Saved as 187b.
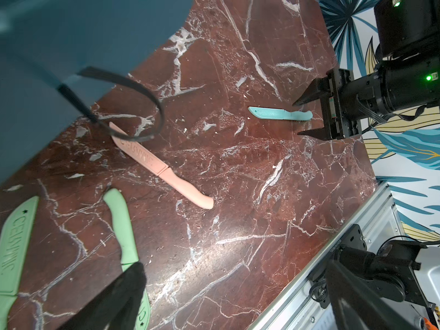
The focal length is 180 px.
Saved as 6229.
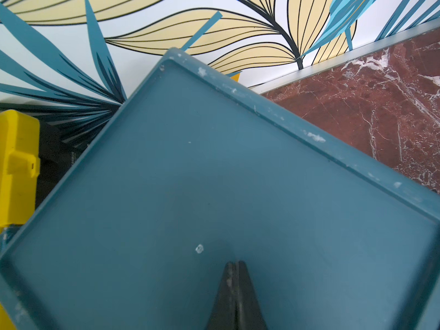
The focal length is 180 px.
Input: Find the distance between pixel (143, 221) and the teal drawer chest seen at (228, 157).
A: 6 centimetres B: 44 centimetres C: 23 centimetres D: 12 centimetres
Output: A
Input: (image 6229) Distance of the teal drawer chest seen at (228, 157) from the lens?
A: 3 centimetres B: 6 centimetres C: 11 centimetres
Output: C
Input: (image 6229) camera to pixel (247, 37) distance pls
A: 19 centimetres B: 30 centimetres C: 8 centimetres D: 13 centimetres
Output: B
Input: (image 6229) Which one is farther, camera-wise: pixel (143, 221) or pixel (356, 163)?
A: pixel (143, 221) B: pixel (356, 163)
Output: A
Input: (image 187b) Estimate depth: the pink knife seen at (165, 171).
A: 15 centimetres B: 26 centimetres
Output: B
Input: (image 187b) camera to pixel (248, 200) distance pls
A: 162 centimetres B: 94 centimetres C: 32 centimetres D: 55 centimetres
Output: C
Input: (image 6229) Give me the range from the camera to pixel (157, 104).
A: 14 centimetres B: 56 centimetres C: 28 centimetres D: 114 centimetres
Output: A
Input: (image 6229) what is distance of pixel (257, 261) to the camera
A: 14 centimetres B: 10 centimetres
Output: B
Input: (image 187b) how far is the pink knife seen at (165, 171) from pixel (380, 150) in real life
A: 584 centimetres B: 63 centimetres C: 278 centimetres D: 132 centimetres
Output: B
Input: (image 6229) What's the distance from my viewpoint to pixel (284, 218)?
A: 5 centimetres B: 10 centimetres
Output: B
